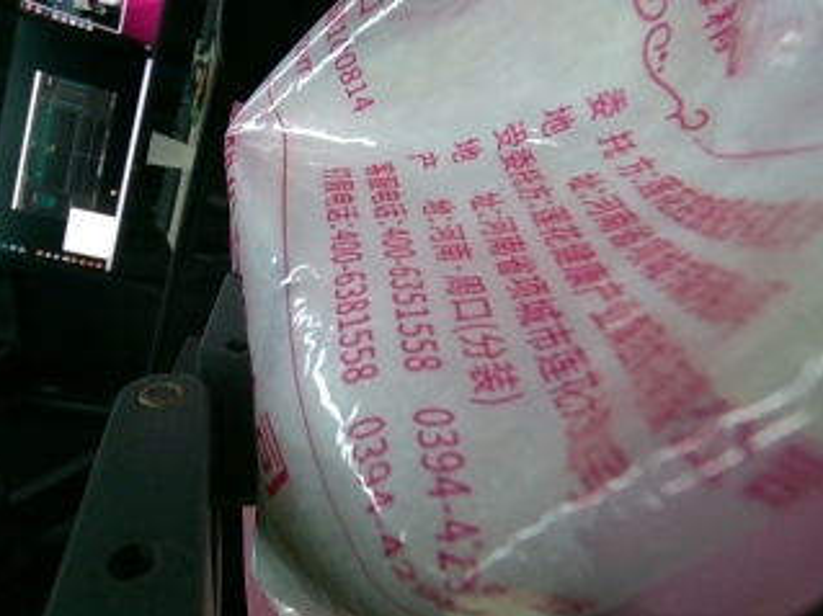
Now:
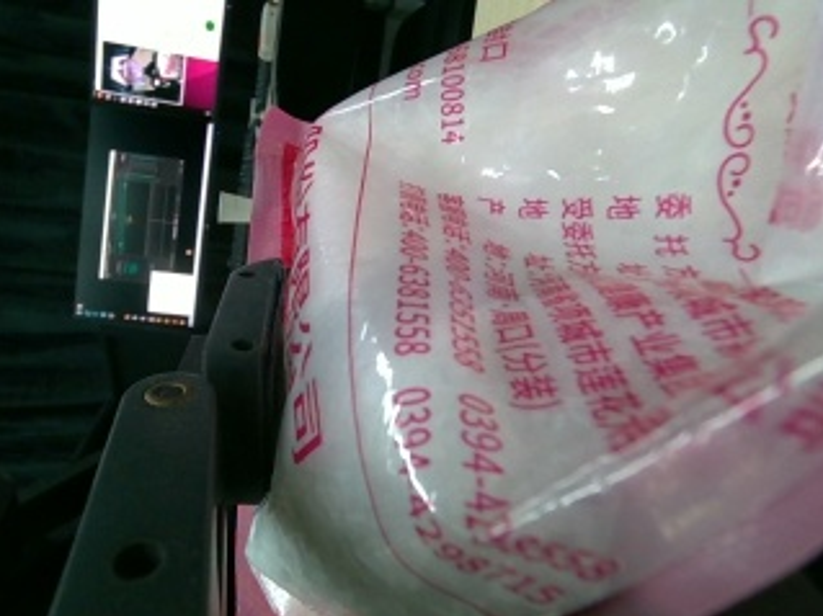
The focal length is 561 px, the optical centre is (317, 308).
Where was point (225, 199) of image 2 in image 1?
[157, 141]
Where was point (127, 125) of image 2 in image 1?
[57, 45]
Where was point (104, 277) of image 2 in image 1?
[17, 207]
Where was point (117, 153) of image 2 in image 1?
[43, 75]
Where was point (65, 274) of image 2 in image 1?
out of view
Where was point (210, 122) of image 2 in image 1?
[149, 57]
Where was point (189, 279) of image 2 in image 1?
[111, 221]
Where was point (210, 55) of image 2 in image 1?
out of view
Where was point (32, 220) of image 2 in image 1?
out of view
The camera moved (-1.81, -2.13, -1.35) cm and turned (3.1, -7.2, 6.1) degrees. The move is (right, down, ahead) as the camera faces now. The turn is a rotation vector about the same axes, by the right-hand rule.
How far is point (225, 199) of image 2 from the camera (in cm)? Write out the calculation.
Same point in image 1: (157, 141)
Lens distortion: small
Corrected for the turn = (157, 141) rotated by (-3.1, 7.2, -6.1) degrees = (218, 191)
Shift in y = 191 - 199 = -8 px, too small to triangulate
Depth ≈ 147.3 cm
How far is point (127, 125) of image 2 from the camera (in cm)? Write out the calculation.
Same point in image 1: (57, 45)
Lens distortion: small
Corrected for the turn = (57, 45) rotated by (-3.1, 7.2, -6.1) degrees = (120, 116)
Shift in y = 116 - 125 = -9 px, too small to triangulate
Depth ≈ 169.2 cm
